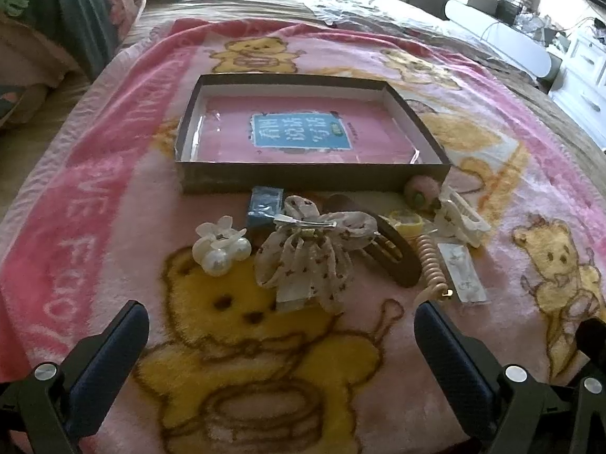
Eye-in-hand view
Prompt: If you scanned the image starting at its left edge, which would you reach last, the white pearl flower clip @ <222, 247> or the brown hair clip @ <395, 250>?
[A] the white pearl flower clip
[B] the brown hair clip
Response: B

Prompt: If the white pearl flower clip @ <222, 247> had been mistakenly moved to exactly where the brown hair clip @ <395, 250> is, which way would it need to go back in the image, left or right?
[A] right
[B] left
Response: B

